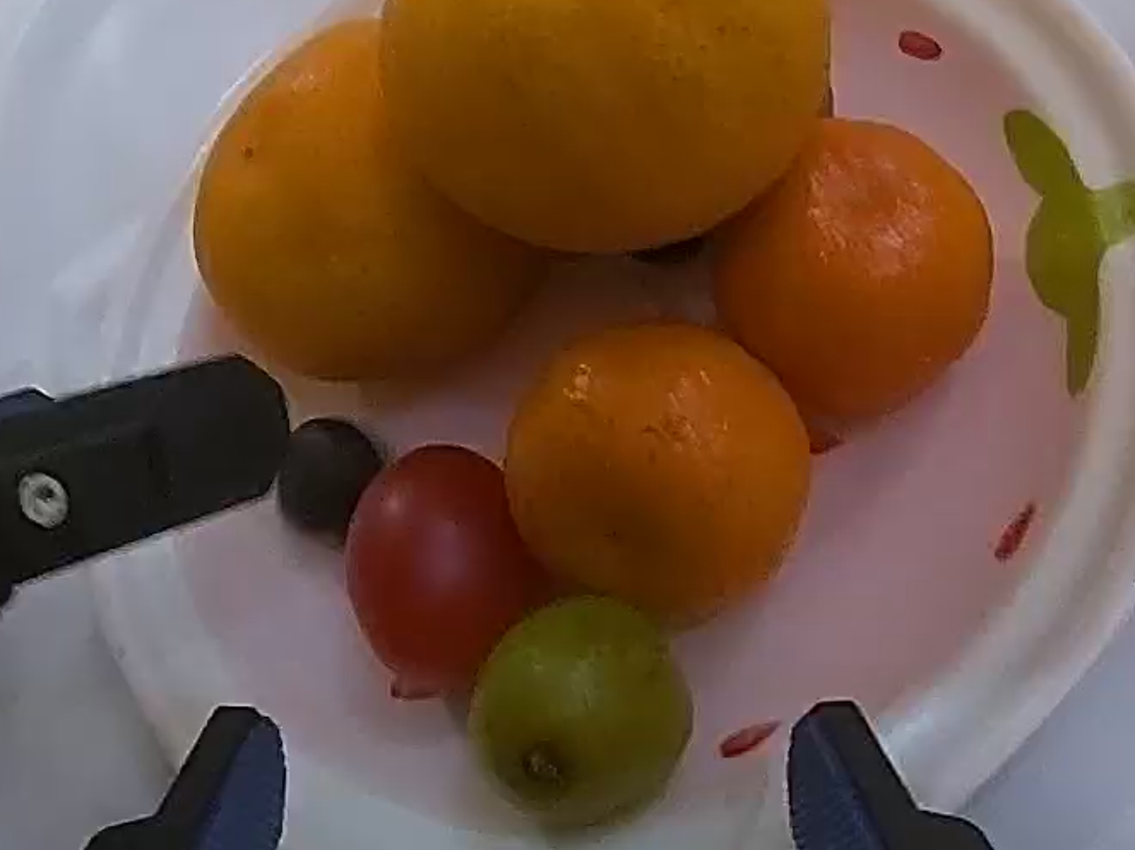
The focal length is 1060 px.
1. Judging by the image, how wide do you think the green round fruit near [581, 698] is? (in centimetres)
2.8 centimetres
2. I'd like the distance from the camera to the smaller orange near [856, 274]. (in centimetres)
13.5 centimetres
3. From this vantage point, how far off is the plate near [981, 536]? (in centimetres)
13.9 centimetres
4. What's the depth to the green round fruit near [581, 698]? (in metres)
0.133 metres
